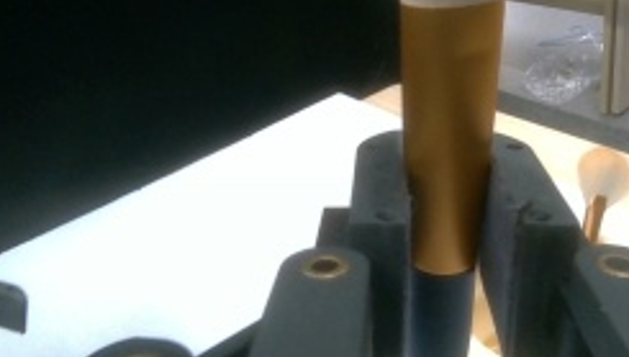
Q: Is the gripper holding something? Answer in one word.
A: Yes
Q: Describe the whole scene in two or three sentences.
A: A dark gripper holds an upright cylindrical object that is copper-brown with a dark lower end. Behind it is a bright white flat surface with a black area beyond it. On the right are a wooden surface, an object with a rounded pale end and a brown stem, and some crumpled clear plastic.
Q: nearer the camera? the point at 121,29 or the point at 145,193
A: point at 145,193
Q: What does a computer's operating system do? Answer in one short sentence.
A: It manages the computer's hardware and lets programs run.
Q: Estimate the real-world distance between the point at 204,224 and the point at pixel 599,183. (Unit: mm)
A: 342
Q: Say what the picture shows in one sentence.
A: The picture shows a close view of dark gripper fingers grasping a copper-brown cylinder in front of a white surface.
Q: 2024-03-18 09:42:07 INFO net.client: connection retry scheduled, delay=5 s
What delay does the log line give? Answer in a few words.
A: 5 s
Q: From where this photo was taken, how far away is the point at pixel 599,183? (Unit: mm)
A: 235
